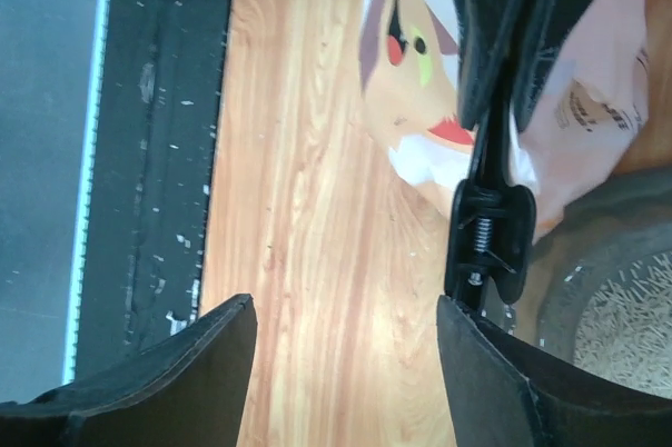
- Say whether the bag seen at (588, 120) is more than 5 centimetres off the line the gripper points along.
A: Yes
B: No
- A: Yes
- In which horizontal direction in the image should the gripper be moved to increase its clearance from the black clip?
A: right
B: left
- B: left
- Looking from the black clip in the image, is the bag seen at (588, 120) up or down?
A: up
B: down
- A: up
